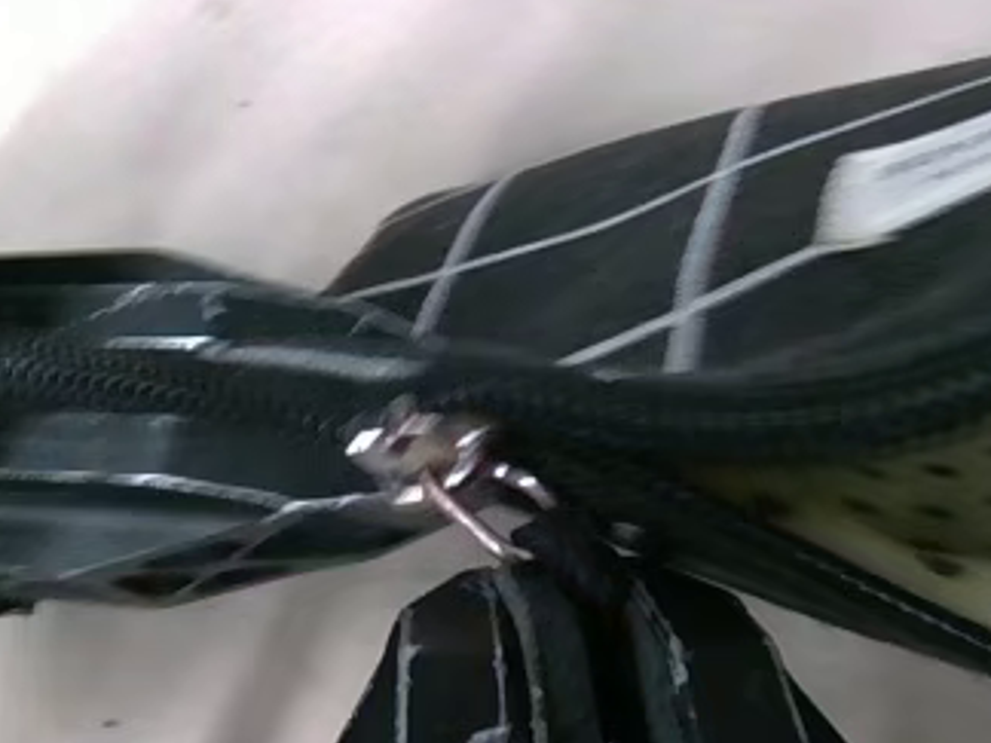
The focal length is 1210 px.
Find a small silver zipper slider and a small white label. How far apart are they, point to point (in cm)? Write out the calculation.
Small silver zipper slider: pixel (432, 460), depth ≈ 8.7 cm
Small white label: pixel (882, 191), depth ≈ 9.8 cm
Offset in the image plane ≈ 4.3 cm
Depth offset = 9.8 - 8.7 = 1.1 cm
Straight-line distance = √(offset in the image plane² + depth offset²) = √(4.3² + 1.1²) = 4.4 cm
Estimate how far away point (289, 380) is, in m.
0.097
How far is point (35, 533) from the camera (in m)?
0.117
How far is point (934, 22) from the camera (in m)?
0.192
